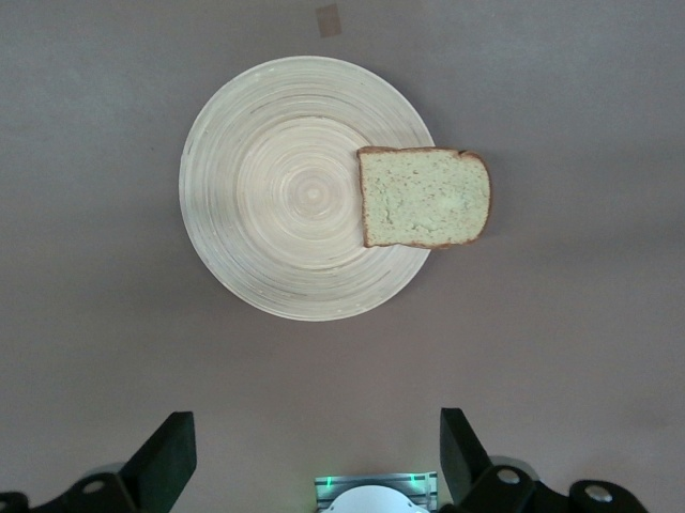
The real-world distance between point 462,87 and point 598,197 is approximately 21.4 cm.
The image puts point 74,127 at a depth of 48.7 cm.
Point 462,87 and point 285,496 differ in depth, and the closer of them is point 462,87.
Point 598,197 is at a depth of 49.8 cm.
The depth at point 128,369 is 59.8 cm.
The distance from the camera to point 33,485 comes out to 67.7 cm.
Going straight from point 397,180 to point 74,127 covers 38.6 cm.
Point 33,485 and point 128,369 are 30.0 cm apart.
